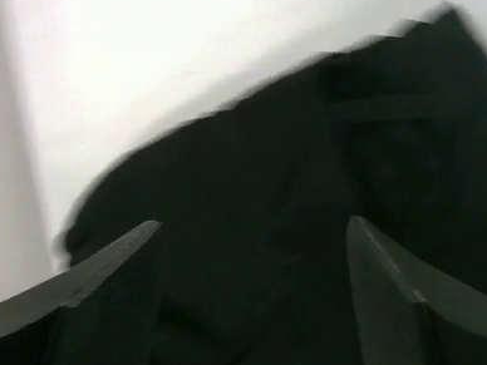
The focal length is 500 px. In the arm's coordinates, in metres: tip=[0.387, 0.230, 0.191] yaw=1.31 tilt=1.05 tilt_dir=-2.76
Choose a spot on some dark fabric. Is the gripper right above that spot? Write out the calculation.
Dark fabric: pixel (255, 186)
Going straight down, the gripper lands at: (446, 185)
Gap right in the picture ~ -0.119 m
Gap up in the picture ~ -0.011 m
Picture right, in the arm's axes = (cos(yaw), sin(yaw)) = (cos(1.31), sin(1.31)) = (0.258, 0.966)
Picture up, in the arm's axes = (-sin(yaw), cos(yaw)) = (-0.966, 0.258)
Move = gap right * picture right + gap up * picture up = -0.119 * (0.258, 0.966) + (-0.011) * (-0.966, 0.258) = (-0.020, -0.118) m
Goal = tip + move = (0.387, 0.230) + (-0.020, -0.118) = (0.367, 0.112) m
Distance to move = sqrt((-0.020)**2 + (-0.118)**2) = 0.120 m
Lined up (within 0.02 m)? 0.120 >= 0.02, so no
